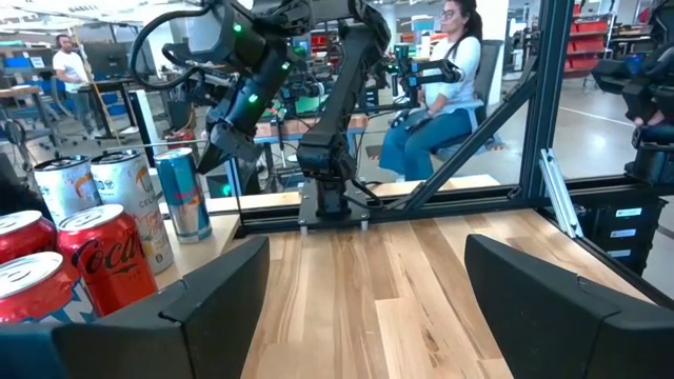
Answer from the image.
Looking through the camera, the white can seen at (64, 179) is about 0.38 metres away.
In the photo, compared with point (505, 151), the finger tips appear lower.
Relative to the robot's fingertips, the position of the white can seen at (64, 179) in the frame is higher.
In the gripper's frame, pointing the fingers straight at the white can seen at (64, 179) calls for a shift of 0.32 metres left and 0.06 metres down.
